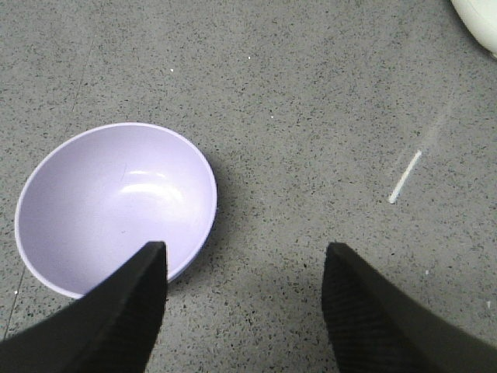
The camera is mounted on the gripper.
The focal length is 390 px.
Operator: State whether the bowl appears left or right of the gripper.
Robot: Left for the bowl.
Operator: Robot self-check: advance 30 centimetres in gripper direction; still short of the bowl?
Robot: No.
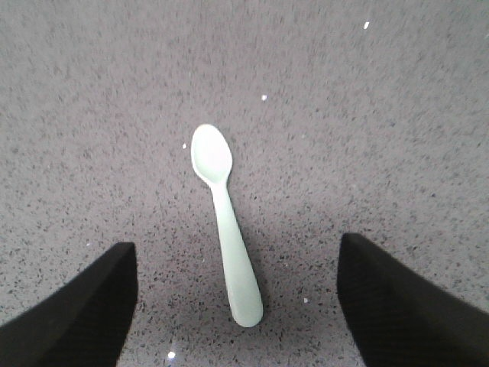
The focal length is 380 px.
Operator: State whether the spoon appears left or right of the gripper.
Robot: Left for the spoon.
Operator: Robot self-check: advance 10 centimetres in gripper direction; still short of the spoon?
Robot: Yes.
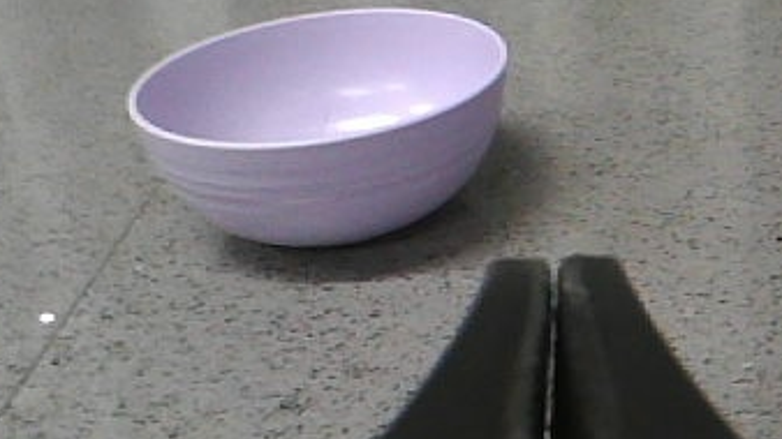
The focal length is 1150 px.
Operator: State whether the bowl appears left or right of the gripper.
Robot: Left for the bowl.
Operator: Robot self-check: advance 23 centimetres in gripper direction; still short of the bowl?
Robot: Yes.
